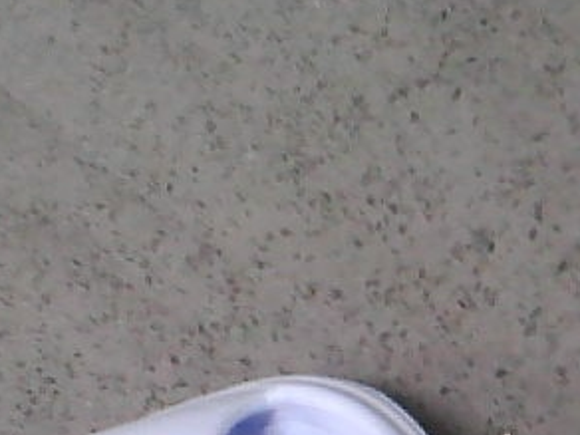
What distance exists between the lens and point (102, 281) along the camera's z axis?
0.319 metres

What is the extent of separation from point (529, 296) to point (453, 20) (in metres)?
0.098

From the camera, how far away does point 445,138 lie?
10.46 inches

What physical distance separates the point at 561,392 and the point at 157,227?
15.3cm

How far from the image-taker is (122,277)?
1.032 feet

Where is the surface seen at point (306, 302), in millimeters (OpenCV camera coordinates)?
(5, 23, 264)

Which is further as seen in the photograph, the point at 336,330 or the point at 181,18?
the point at 181,18

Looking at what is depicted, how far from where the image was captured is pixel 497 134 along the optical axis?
25.6cm

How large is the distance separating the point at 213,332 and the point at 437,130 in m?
0.085

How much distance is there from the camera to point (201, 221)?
306mm

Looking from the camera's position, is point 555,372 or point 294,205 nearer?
point 555,372

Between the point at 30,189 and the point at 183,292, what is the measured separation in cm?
10.6

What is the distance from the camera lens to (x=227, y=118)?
1.068 feet

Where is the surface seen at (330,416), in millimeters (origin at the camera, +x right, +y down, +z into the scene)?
(9, 43, 210)

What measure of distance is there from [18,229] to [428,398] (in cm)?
19.3

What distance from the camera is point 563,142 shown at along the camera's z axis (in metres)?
0.243

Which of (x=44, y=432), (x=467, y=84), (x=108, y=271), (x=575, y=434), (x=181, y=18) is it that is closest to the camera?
(x=575, y=434)

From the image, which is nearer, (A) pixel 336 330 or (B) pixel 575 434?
(B) pixel 575 434

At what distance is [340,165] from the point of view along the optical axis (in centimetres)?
28.3

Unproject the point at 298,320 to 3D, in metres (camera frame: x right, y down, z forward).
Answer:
(0.002, 0.028, 0.263)

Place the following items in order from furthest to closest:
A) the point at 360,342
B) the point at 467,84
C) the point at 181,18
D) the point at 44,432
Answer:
the point at 181,18 → the point at 44,432 → the point at 467,84 → the point at 360,342

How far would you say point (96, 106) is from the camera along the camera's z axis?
1.232ft

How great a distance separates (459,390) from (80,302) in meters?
0.146
